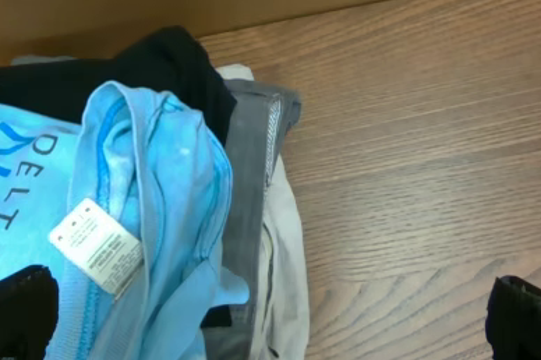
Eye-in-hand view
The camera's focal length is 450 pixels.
Operator: Should the hand be moved left or right to match up with the dark fabric at column 163, row 63? Tell me briefly.
Robot: Left, that's it.
Operator: What depth would a depth sensor at the camera report for the dark fabric at column 163, row 63? Answer in a sentence.
Robot: I'd say 304 mm.
